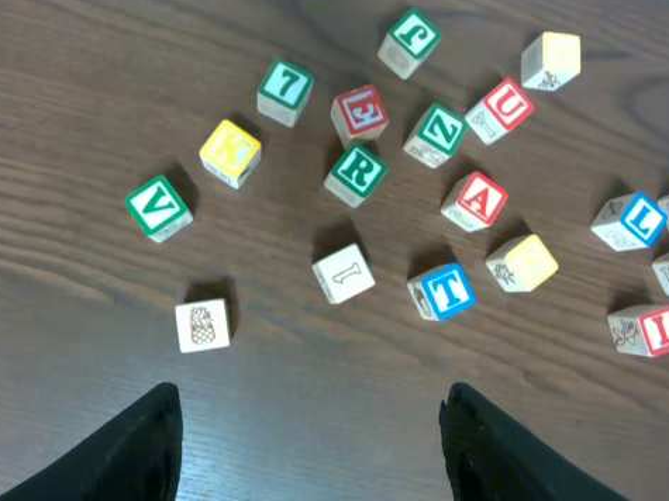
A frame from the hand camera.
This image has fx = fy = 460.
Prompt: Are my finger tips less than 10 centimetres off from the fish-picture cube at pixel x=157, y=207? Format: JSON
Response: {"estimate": false}

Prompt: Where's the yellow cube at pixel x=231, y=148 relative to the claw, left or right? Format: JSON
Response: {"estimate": "left"}

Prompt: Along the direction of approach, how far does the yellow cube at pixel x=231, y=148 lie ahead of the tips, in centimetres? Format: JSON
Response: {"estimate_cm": 22.8}

